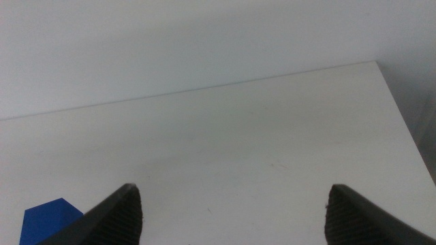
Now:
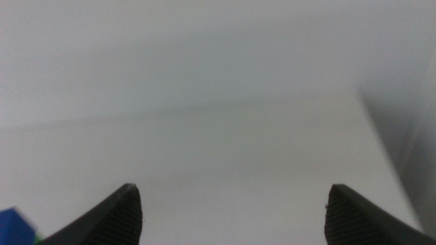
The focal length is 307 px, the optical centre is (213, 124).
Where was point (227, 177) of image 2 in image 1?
[250, 153]
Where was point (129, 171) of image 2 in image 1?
[155, 150]
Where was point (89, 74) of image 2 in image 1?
[107, 56]
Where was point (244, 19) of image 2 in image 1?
out of view
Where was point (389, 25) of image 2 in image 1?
out of view
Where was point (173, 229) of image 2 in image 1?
[203, 205]
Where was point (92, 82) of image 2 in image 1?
[110, 64]
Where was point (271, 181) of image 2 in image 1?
[294, 155]
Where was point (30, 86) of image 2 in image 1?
[51, 71]
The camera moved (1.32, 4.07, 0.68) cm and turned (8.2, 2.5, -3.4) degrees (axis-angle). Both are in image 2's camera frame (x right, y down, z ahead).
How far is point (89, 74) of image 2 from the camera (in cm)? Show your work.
In image 1: (107, 56)
Lens distortion: small
Corrected for the turn = (107, 56) rotated by (-8.2, -2.5, 3.4) degrees = (97, 94)
Shift in y = 94 - 74 = 20 px
Pixels from centre = 94 - 124 = -30 px
Depth = (focal length · move down - pixels from centre · move ahead) / shift = (307 · 4.07 - (-30) · 0.68) / 20 = (1249.49 - (-20.4)) / 20 = 1269.89 / 20 = 63.5 cm
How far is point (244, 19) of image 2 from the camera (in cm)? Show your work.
In image 1: out of view, so can't triangulate
Depth ≈ 54.7 cm
